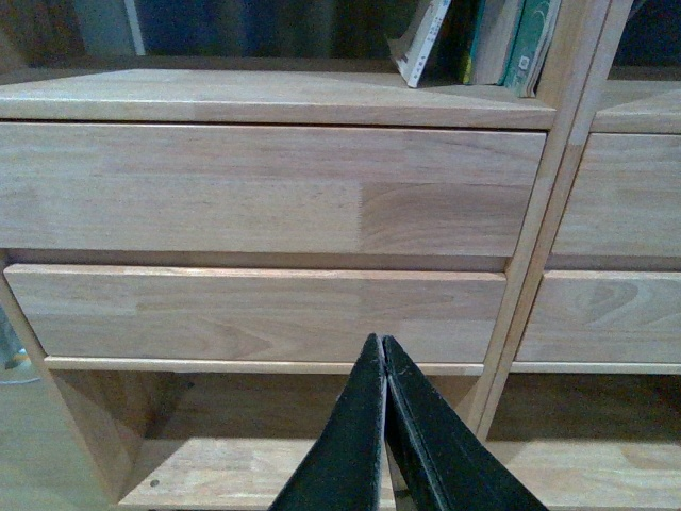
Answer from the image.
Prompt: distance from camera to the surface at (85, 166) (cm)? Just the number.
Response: 38.6

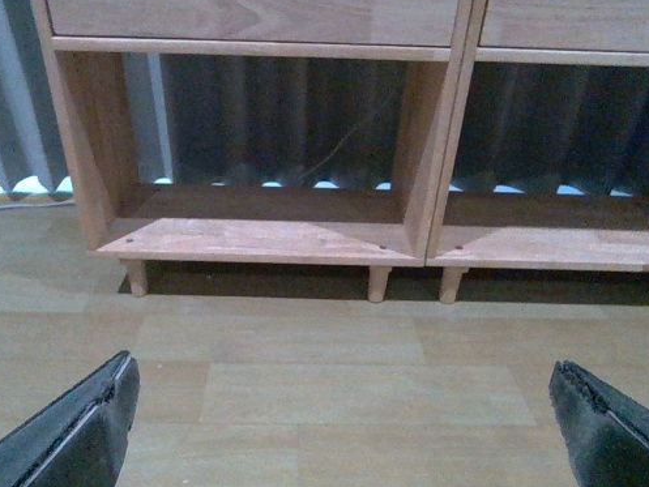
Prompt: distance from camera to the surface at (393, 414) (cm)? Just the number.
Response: 77.1

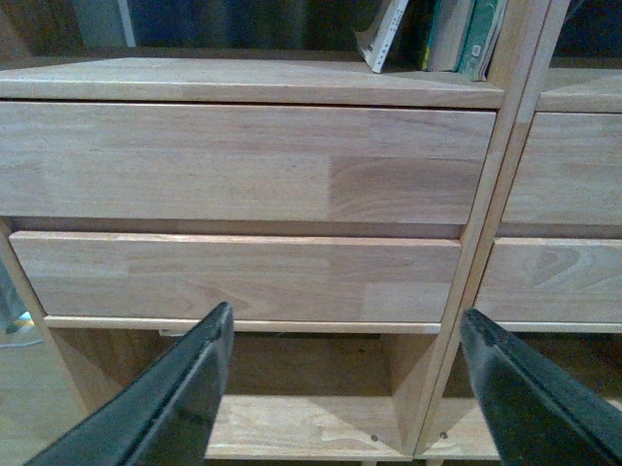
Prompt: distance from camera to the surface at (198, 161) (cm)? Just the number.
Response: 40.5

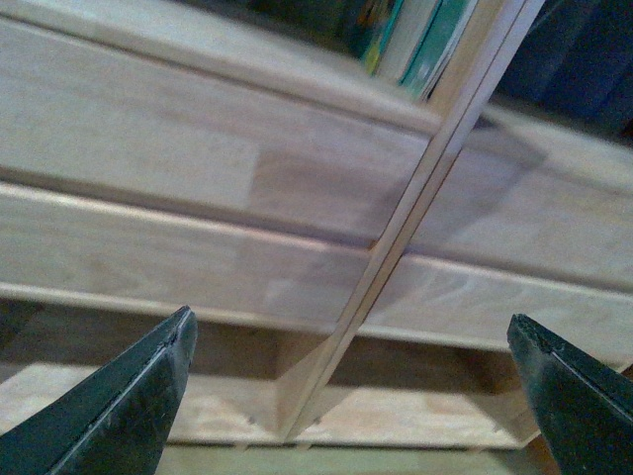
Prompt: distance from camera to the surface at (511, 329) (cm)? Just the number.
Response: 10.2

